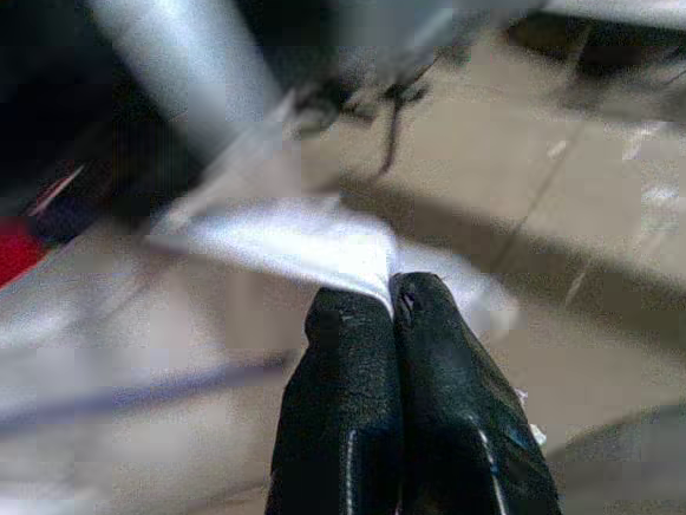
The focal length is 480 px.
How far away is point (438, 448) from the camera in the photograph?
59 millimetres

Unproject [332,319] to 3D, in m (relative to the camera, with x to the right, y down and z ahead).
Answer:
(-0.002, 0.009, 0.072)

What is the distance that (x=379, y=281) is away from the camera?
3.41 inches

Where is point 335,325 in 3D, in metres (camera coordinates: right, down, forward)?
(-0.001, 0.010, 0.071)

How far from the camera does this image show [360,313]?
7.3 cm

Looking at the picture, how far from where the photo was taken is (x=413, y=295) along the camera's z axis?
0.081 meters

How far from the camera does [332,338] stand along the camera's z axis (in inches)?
2.69

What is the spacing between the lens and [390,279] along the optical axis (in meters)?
0.089

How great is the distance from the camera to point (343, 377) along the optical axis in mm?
62

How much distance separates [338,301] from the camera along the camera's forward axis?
7.6cm

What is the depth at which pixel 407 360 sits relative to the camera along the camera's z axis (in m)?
0.070

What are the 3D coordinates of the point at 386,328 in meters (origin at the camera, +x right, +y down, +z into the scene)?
(0.007, 0.011, 0.073)
